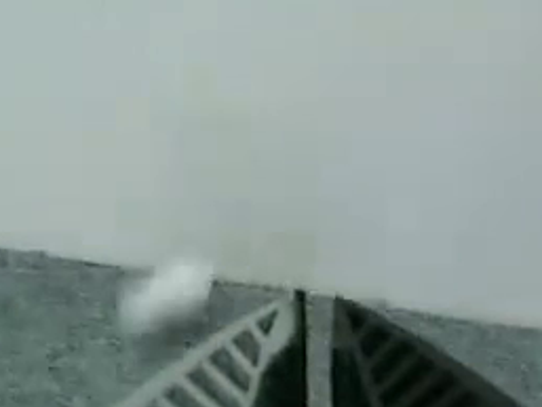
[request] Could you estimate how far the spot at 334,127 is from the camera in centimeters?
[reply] 53 centimetres
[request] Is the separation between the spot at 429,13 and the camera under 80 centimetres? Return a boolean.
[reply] true
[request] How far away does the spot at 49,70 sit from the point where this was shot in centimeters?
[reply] 51 centimetres
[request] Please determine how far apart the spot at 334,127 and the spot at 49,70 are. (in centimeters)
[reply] 15 centimetres
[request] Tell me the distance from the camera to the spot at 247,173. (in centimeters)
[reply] 55 centimetres
